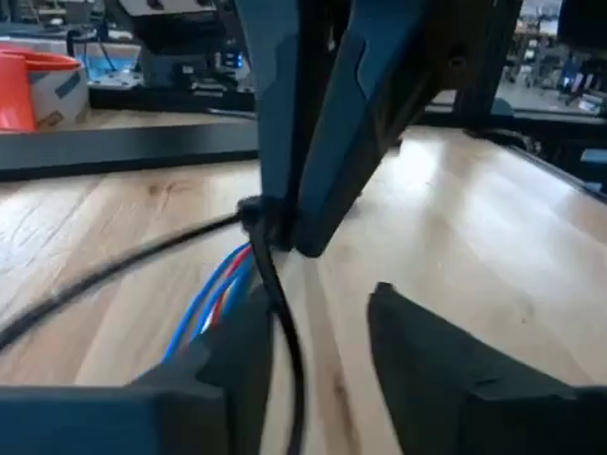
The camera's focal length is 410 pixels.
Question: Estimate depth: point (593,42). (Unit: inches) Roughly is fine.
Answer: approximately 5 in

Question: Point (457,293) or point (242,358), which one's closer?
Answer: point (242,358)

Question: Distance of point (10,321) from the lens, in inches? Roughly is fine.
Answer: approximately 6 in

Question: does point (574,226) sit closer to the lens than point (170,314) does
Answer: nope

Question: If I'm looking through this camera, how far away is point (407,139), in inches? Roughly is fine.
Answer: approximately 17 in

Question: How long would a straight line from point (593,42) to point (574,226) be, in inches? Roughly is fine.
Answer: approximately 7 in

Question: Point (242,358) and point (457,293): distance, in inches? Roughly is fine.
Answer: approximately 6 in

